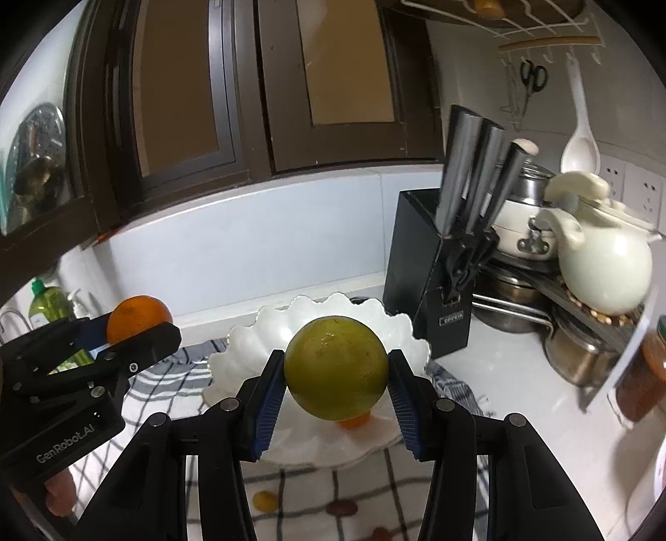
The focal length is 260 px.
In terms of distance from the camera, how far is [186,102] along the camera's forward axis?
371 mm

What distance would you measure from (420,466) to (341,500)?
94 mm

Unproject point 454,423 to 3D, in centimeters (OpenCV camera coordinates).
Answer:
(3.6, 4.2, 6.5)

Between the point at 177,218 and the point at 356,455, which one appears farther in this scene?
the point at 177,218

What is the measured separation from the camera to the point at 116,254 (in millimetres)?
340

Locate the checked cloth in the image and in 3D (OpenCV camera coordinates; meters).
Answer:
(316, 491), at (-0.021, 0.220, 0.210)

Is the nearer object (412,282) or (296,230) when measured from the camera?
(412,282)

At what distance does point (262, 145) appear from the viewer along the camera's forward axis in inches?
15.50

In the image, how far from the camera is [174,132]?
395 millimetres

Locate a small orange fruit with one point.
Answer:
[354, 421]

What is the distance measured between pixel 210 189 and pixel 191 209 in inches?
4.22

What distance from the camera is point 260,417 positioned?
0.246ft

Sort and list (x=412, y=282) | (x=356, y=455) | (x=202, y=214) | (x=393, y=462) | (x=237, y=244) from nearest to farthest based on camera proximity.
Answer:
1. (x=356, y=455)
2. (x=393, y=462)
3. (x=412, y=282)
4. (x=202, y=214)
5. (x=237, y=244)

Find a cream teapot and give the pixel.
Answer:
[604,258]

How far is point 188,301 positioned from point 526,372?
59.2 centimetres

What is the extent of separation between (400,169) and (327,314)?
294mm

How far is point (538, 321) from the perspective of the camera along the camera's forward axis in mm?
301

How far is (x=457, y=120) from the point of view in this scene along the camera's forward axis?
0.537ft

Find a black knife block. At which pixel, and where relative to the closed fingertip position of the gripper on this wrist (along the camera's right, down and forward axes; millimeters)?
(433, 275), offset (113, -50, 161)

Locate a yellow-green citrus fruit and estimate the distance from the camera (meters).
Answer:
[336, 367], 0.096 meters

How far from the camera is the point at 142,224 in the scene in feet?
1.113

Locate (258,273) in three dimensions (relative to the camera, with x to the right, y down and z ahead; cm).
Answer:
(-13.8, -2.3, 43.7)
